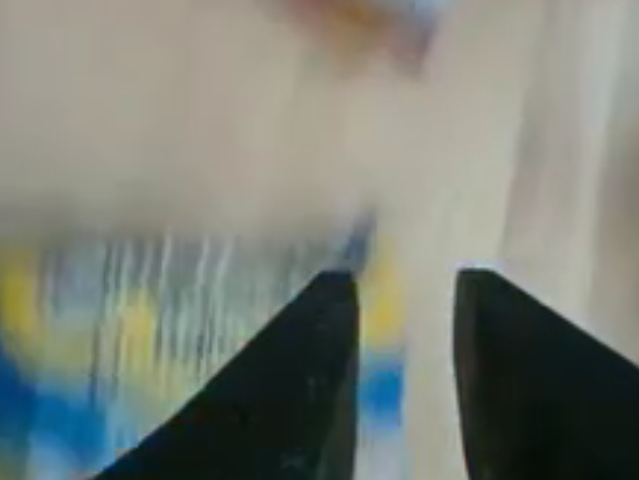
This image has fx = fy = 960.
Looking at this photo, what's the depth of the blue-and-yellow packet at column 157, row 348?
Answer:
27.0 centimeters
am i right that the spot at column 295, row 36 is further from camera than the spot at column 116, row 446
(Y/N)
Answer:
Y
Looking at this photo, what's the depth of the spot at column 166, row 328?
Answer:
27.3 centimeters
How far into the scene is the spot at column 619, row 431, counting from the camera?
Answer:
6.9 centimeters
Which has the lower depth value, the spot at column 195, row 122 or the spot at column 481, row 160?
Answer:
The spot at column 195, row 122
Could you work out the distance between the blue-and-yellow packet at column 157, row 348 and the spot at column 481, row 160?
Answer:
14.6 centimeters
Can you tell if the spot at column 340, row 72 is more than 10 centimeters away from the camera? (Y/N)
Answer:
Y
